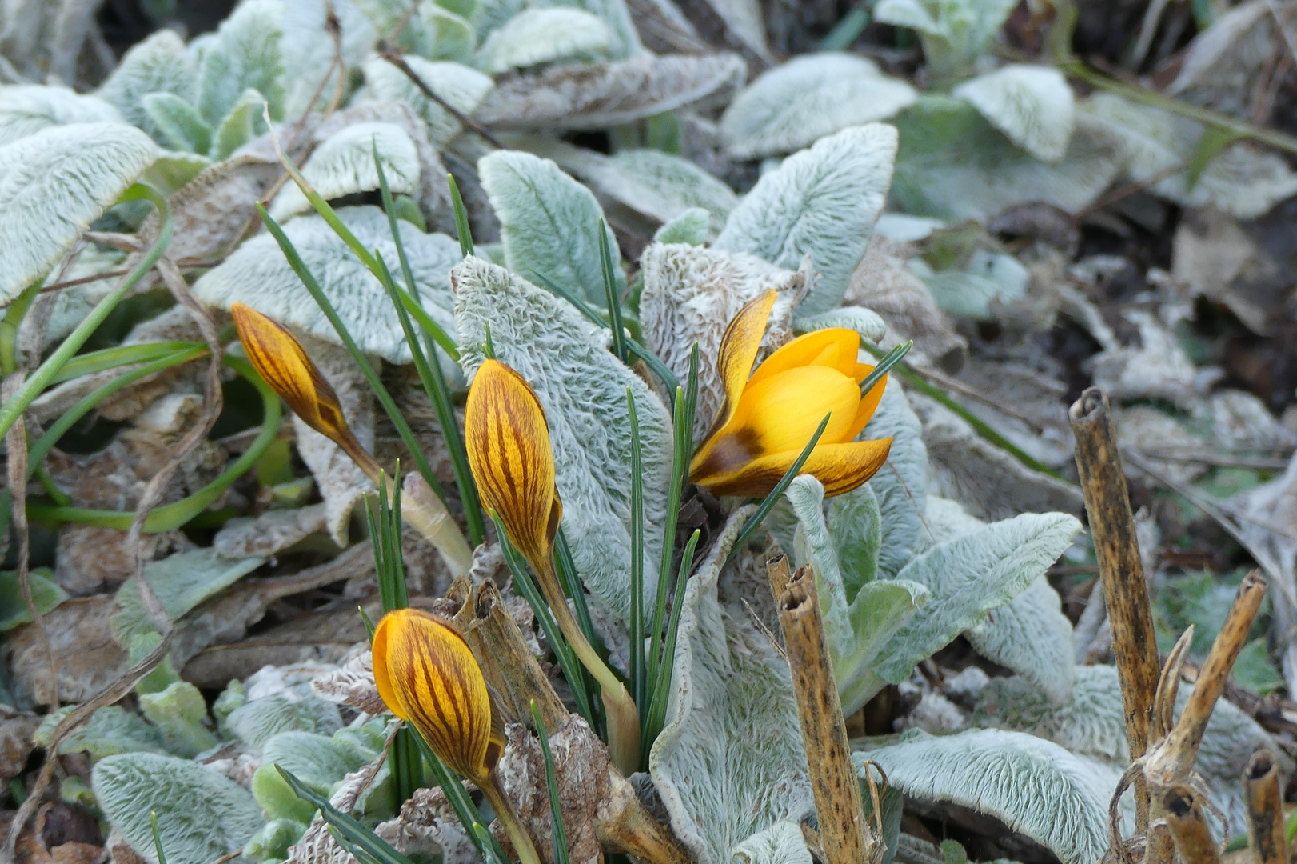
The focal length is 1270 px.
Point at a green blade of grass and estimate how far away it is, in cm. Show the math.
Position in the image: (353, 350)
Endpoints: (260, 204), (444, 502)
Size in pixels = sqrt((444 - 260)^2 + (502 - 204)^2) = 350 px
True size: about 6.9 cm
Depth = focal length * true size / size in pixels = 1270 * 6.9 / 350 = 25.0 cm
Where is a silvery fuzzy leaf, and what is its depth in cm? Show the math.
Position in the image: (576, 419)
Endpoints: (480, 258), (652, 596)
Size in pixels = sqrt((652 - 480)^2 + (596 - 258)^2) = 379 px
True size: about 7.0 cm
Depth = focal length * true size / size in pixels = 1270 * 7.0 / 379 = 23.5 cm
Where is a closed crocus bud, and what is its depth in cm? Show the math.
Position in the image: (514, 461)
Endpoints: (488, 360), (542, 572)
Size in pixels = sqrt((542 - 488)^2 + (572 - 360)^2) = 219 px
True size: about 3.3 cm
Depth = focal length * true size / size in pixels = 1270 * 3.3 / 219 = 19.1 cm
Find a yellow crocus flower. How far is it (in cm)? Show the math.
Position in the image: (788, 410)
Endpoints: (702, 486), (857, 350)
Size in pixels = sqrt((857 - 702)^2 + (486 - 350)^2) = 206 px
True size: about 3.7 cm
Depth = focal length * true size / size in pixels = 1270 * 3.7 / 206 = 22.8 cm
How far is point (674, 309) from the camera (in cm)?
27.1
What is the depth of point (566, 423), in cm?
23.9
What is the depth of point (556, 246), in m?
0.29
